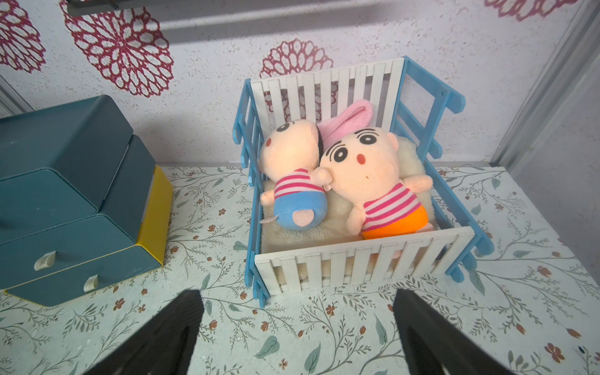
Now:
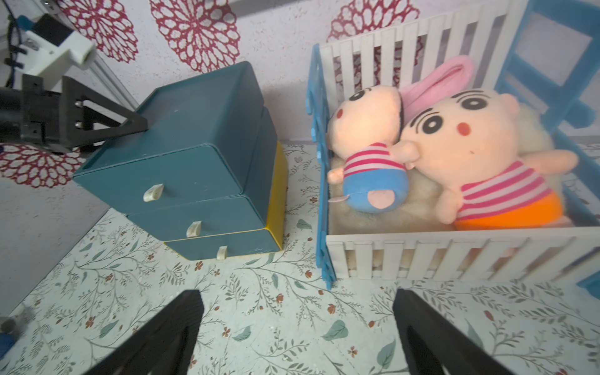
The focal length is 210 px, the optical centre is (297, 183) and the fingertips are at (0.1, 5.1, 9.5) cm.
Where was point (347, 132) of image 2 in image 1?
[275, 159]
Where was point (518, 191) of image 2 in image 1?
[399, 206]
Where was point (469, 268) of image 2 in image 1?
[374, 270]
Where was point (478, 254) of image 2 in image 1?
[377, 258]
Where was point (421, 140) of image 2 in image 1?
[333, 167]
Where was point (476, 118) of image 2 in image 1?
[369, 151]
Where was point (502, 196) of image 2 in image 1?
[389, 210]
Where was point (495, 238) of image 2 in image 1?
[385, 244]
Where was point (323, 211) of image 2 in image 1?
[253, 232]
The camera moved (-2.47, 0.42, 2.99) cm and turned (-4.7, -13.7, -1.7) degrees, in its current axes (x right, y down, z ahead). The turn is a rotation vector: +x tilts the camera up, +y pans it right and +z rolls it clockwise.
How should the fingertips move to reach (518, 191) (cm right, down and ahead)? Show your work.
In image 1: (399, 206)
Lens distortion: small
With the camera's turn undone = (399, 206) rotated by (4.7, 13.7, 1.7) degrees = (469, 195)
Disparity in x = 469 - 518 = -49 px
Pixels from centre = 469 - 297 = 172 px
Depth = (focal length * move right - pixels from centre * move ahead) / disparity = (210 * (-2.47) - 172 * 2.99) / (-49) = (-518.7 - 514.28) / (-49) = -1032.98 / (-49) = 21.1 cm
Right of the camera = (x - centre x) * depth / focal length = (518 - 297) * 21.1 / 210 = 22.2 cm
Down from the camera = (y - centre y) * depth / focal length = (191 - 183) * 21.1 / 210 = 0.8 cm
From the fingertips = (right, down, depth) - fingertips = (22.2, 0.8, 21.1) - (0.1, 5.1, 9.5) = (22.1, -4.3, 11.6) cm
Would closing now pinch that exact spot? no
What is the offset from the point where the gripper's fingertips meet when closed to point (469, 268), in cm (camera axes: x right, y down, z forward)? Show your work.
In image 1: (374, 270)
Lens distortion: small
With the camera's turn undone = (374, 270) rotated by (4.7, 13.7, 1.7) degrees = (431, 263)
Disparity in x = 431 - 469 = -38 px
Pixels from centre = 431 - 297 = 134 px
Depth = (focal length * move right - pixels from centre * move ahead) / disparity = (210 * (-2.47) - 134 * 2.99) / (-38) = (-518.7 - 400.66) / (-38) = -919.36 / (-38) = 24.2 cm
Right of the camera: about 19.9 cm
Down from the camera: about 9.1 cm
From the fingertips = (right, down, depth) - fingertips = (19.9, 9.1, 24.2) - (0.1, 5.1, 9.5) = (19.8, 4.0, 14.7) cm
Would closing now pinch that exact spot? no
